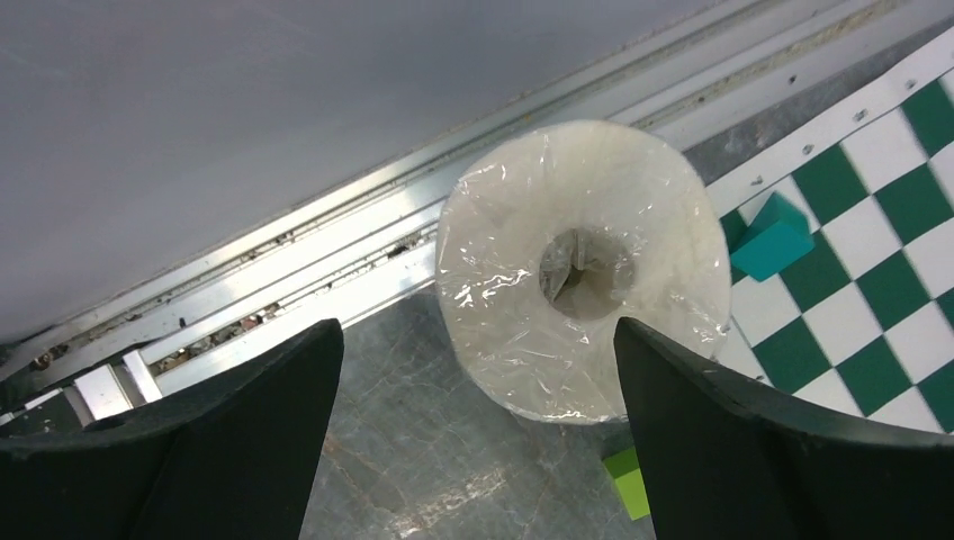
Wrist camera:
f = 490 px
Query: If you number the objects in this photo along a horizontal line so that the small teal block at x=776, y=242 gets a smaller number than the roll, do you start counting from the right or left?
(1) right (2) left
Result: 1
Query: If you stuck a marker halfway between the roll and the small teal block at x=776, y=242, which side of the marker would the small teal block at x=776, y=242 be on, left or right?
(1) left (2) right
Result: 2
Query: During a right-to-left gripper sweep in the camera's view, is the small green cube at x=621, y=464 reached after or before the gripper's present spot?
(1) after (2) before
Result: 2
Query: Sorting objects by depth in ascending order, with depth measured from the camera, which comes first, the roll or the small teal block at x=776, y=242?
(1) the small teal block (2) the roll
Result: 2
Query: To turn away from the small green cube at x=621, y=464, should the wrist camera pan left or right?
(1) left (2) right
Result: 1
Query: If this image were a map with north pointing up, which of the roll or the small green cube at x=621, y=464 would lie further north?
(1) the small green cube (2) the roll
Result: 2
